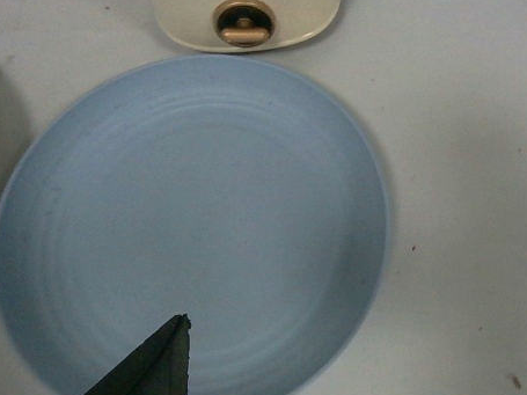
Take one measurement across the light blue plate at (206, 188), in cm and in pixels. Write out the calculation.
Physical size ≈ 22.3 cm
Edge pixels: (8, 183), (373, 292)
Size in pixels = √((373 - 8)² + (292 - 183)²) = 381 px
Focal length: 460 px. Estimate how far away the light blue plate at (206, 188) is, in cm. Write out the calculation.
Depth = focal length × physical size / size in pixels = 460 × 22.3 / 381 = 26.9 cm
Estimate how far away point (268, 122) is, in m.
0.308
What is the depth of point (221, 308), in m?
0.265
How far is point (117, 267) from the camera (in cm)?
27.4
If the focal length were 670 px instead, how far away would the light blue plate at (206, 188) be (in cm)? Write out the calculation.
Depth = focal length × physical size / size in pixels = 670 × 22.3 / 381 = 39.2 cm
